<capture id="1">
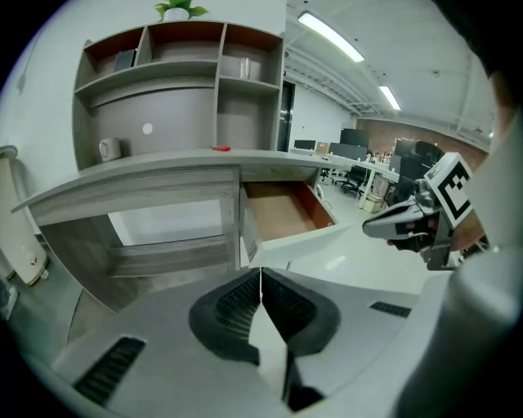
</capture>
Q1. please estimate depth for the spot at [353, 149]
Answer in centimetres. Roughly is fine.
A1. 172 centimeters

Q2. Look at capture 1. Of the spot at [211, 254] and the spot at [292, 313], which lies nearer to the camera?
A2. the spot at [292, 313]

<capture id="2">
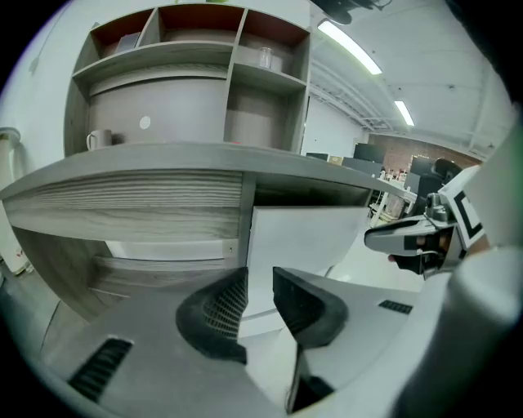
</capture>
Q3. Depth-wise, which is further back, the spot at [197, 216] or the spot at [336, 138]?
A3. the spot at [336, 138]

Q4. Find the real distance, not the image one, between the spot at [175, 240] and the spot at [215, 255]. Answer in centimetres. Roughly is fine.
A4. 4 centimeters

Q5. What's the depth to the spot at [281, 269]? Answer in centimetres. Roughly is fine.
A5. 10 centimeters

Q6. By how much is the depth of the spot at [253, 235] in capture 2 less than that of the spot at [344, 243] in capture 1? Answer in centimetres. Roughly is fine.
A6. 88 centimeters

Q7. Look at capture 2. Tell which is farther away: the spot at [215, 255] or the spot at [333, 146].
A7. the spot at [333, 146]

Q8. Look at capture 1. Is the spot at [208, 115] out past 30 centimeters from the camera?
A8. yep

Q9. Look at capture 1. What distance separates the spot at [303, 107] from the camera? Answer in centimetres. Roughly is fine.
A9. 284 centimeters

